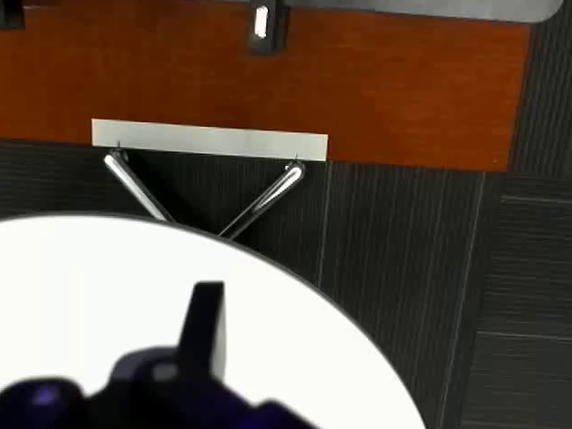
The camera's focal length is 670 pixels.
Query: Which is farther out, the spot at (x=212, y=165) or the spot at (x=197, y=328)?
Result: the spot at (x=212, y=165)
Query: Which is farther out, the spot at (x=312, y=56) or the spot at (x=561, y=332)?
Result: the spot at (x=561, y=332)
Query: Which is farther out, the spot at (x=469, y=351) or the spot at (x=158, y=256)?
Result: the spot at (x=469, y=351)
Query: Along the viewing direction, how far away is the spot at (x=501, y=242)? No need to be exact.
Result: roughly 1.4 metres
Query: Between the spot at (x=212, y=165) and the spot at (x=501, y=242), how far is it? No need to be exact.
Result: roughly 0.6 metres
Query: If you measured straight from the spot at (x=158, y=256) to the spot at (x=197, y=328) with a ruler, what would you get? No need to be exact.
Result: roughly 0.4 metres
